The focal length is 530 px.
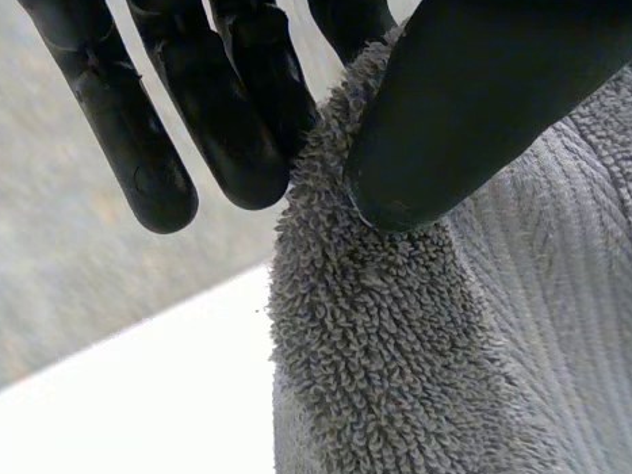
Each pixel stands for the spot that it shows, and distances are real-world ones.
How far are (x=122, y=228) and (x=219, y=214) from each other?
0.117 m

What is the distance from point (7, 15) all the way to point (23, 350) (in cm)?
37.1

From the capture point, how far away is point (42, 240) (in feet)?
1.968

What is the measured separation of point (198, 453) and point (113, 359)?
23.8 cm

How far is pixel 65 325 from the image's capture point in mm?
632

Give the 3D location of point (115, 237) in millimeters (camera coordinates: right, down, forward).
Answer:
(-237, 1, 628)

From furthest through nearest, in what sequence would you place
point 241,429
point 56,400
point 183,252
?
point 183,252 > point 56,400 > point 241,429

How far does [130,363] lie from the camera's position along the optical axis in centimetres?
57.0

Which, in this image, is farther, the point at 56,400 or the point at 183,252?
the point at 183,252

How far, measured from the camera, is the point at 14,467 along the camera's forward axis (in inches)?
18.56

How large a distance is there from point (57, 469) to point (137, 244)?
0.267 metres

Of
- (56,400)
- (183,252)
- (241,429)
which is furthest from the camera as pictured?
(183,252)

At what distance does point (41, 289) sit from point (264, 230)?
0.889 ft

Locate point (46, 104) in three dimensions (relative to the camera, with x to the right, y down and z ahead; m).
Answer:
(-0.292, -0.143, 0.568)

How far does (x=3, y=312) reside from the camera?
604 mm

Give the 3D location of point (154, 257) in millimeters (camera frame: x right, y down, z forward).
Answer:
(-197, 25, 650)

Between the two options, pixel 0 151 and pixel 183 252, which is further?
pixel 183 252

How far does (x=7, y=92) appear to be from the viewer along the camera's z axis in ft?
1.812

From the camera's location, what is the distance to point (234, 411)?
0.429 m

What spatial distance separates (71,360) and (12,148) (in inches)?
9.92

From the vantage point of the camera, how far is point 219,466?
1.239 ft

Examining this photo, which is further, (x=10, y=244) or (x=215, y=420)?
(x=10, y=244)

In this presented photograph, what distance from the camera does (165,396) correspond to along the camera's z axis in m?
0.486
